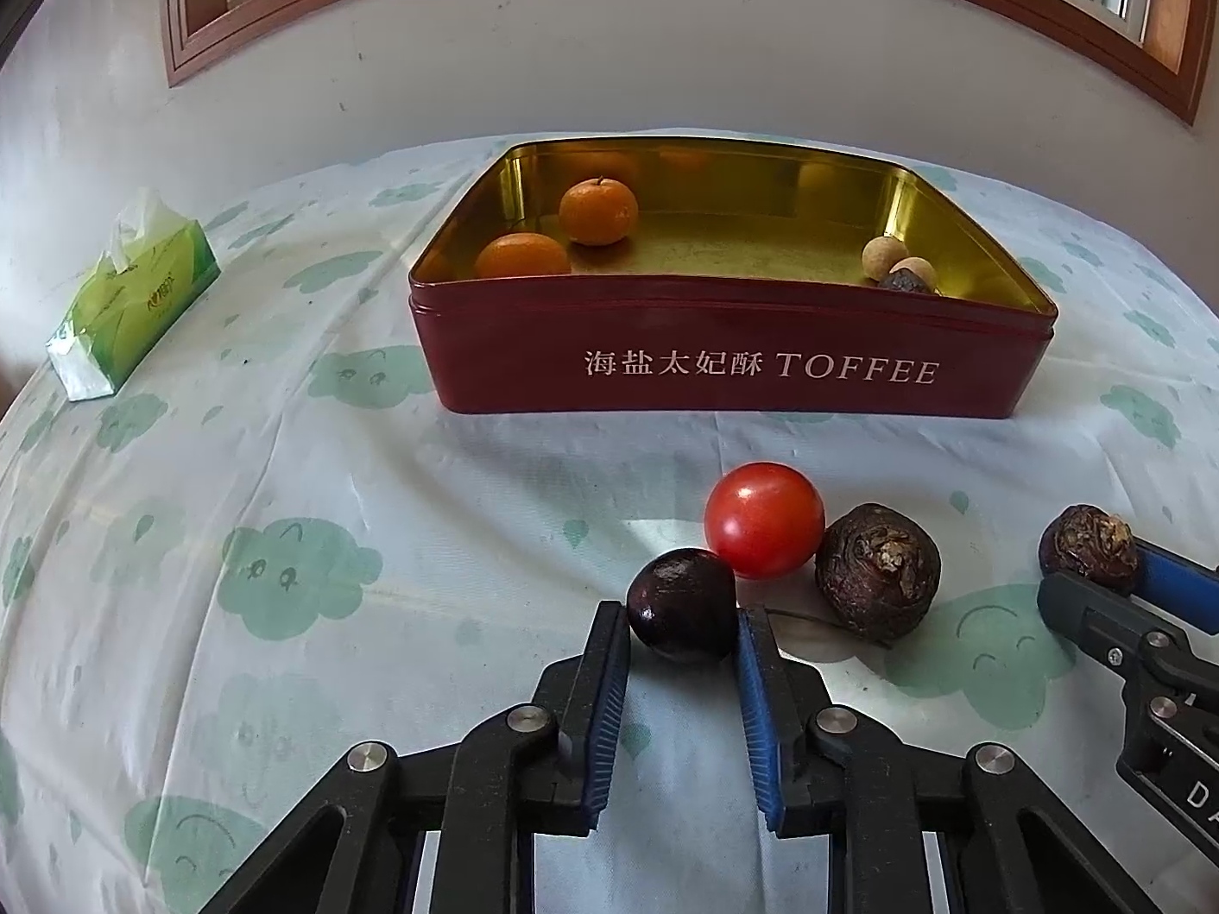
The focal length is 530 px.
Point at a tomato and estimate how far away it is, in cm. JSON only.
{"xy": [764, 516], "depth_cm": 12.4}
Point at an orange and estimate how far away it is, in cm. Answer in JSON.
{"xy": [596, 209], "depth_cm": 23.9}
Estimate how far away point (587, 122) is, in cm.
51.5
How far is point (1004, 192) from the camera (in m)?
0.417
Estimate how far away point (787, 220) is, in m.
0.293
